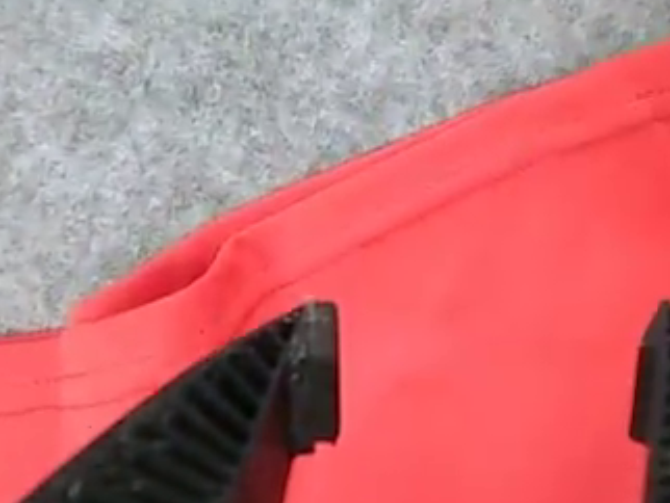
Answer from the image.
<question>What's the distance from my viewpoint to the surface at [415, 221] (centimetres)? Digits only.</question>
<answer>23.0</answer>
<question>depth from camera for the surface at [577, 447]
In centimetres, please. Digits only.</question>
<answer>24.1</answer>
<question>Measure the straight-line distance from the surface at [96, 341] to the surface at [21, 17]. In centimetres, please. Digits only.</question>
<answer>7.8</answer>
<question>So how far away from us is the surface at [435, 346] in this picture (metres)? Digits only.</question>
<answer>0.238</answer>
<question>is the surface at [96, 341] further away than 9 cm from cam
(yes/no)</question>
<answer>yes</answer>
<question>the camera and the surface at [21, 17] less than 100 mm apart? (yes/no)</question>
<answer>no</answer>
